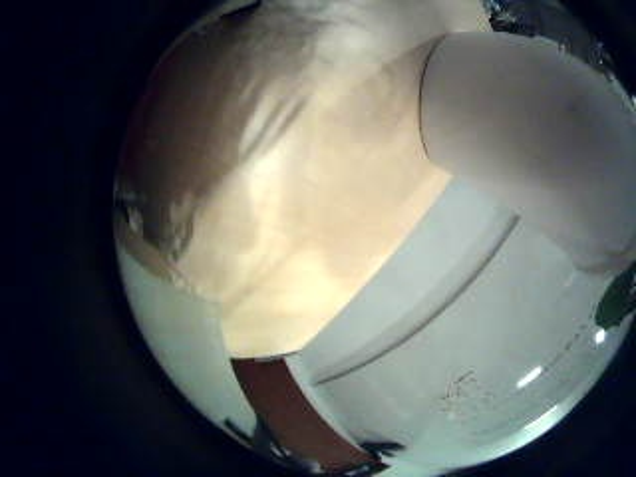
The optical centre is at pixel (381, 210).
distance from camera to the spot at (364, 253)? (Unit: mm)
184
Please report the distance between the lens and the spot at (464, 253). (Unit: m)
0.55
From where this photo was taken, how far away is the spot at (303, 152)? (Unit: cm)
8
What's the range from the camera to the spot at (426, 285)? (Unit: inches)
23
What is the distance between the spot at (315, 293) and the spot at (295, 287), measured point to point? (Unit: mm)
38
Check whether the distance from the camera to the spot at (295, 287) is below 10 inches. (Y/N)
Y.
